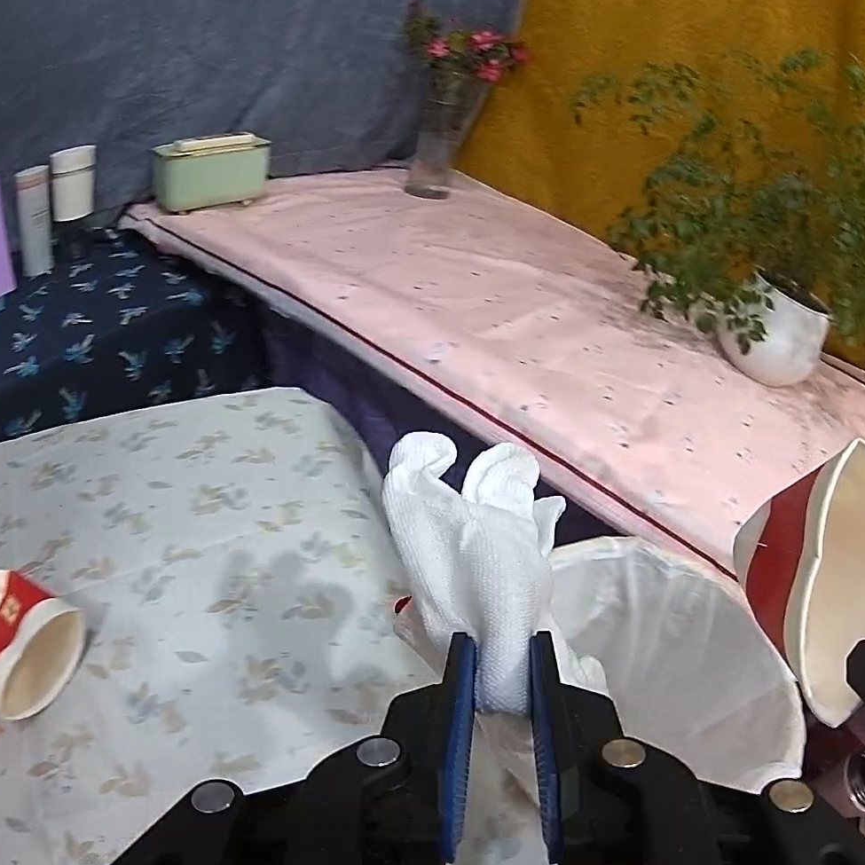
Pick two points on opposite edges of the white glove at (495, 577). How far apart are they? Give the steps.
Actual size ≈ 3.9 cm
Edge pixels: (406, 568), (552, 583)
Apparent size = √((552 − 406)² + (583 − 568)²) = 147 px
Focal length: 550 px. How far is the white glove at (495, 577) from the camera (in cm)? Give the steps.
Distance = focal length × actual size ÷ apparent size = 550 × 3.9 ÷ 147 = 14.6 cm
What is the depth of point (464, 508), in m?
0.147
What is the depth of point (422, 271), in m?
0.689
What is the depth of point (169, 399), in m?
0.708
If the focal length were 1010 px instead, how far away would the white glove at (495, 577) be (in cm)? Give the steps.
Distance = focal length × actual size ÷ apparent size = 1010 × 3.9 ÷ 147 = 26.8 cm
